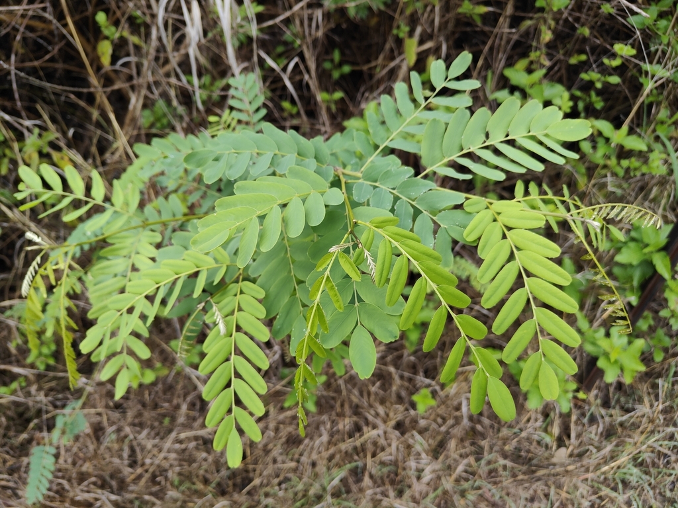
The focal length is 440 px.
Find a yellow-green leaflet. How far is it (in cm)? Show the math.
Pixel: (414, 304)
Opposite edges: (403, 329), (424, 278)
Apparent size = √((424 − 403)² + (329 − 278)²) = 55 px
Actual size ≈ 2.8 cm
Depth = focal length × actual size / apparent size = 440 × 2.8 / 55 = 22.4 cm
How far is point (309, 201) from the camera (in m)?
0.254
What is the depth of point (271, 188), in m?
0.250
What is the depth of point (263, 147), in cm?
31.0
